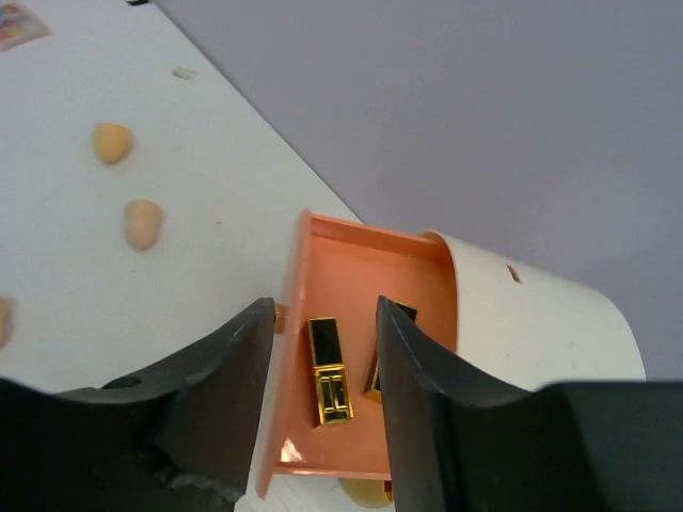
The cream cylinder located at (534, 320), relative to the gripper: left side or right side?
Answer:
Right.
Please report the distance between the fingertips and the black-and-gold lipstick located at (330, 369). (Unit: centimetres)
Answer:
13.4 centimetres.
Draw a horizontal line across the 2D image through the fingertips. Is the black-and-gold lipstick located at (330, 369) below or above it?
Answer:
Below.
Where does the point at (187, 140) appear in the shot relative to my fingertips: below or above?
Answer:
Above.
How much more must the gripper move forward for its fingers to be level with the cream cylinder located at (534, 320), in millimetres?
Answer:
76 millimetres.
